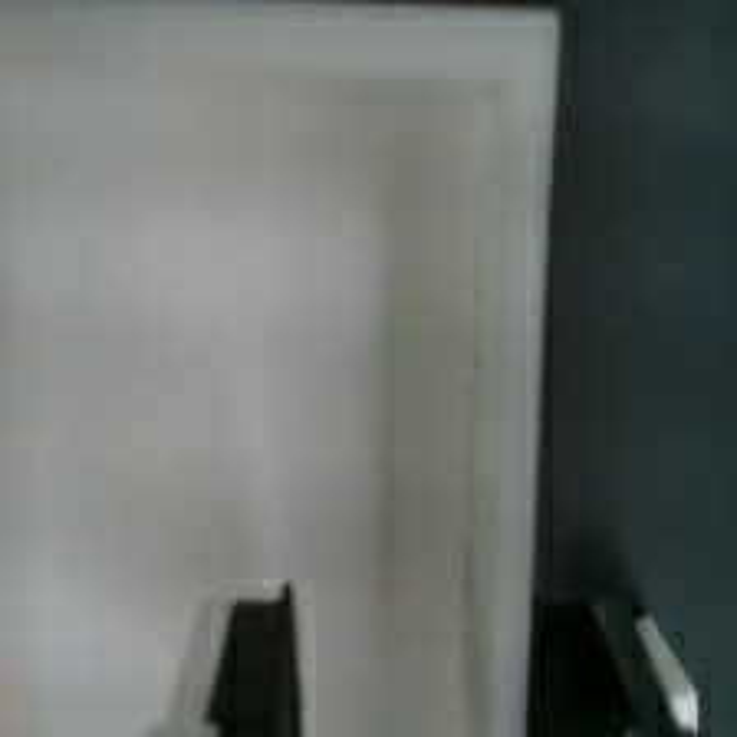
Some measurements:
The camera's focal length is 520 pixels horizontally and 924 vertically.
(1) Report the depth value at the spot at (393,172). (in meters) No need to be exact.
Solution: 0.18 meters.
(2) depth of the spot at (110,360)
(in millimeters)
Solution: 184 millimeters.
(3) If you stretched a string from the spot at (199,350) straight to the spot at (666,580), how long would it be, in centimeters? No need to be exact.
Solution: 18 centimeters.
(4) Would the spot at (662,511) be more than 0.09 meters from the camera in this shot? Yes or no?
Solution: Yes.
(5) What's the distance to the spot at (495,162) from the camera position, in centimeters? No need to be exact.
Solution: 18 centimeters.
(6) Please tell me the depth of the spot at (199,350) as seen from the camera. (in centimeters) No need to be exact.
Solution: 18 centimeters.
